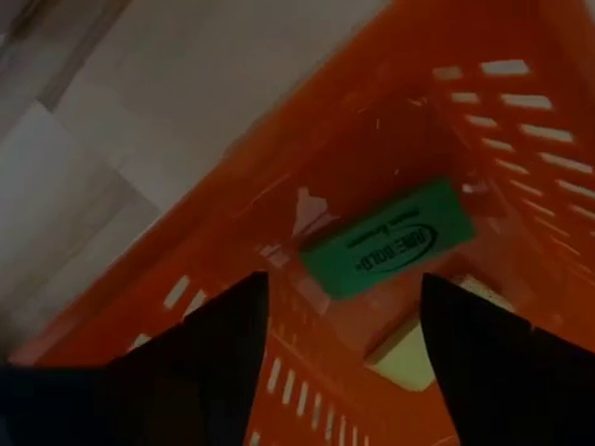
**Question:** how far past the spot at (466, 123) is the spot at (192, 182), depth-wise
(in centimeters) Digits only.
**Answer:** 2

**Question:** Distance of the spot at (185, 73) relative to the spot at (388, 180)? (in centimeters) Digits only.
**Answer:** 6

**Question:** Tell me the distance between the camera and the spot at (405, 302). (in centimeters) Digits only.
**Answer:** 13

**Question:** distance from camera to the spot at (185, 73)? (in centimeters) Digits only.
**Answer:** 11

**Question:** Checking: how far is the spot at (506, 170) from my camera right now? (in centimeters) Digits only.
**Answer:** 10

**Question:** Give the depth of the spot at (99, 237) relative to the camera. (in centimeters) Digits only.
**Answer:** 13

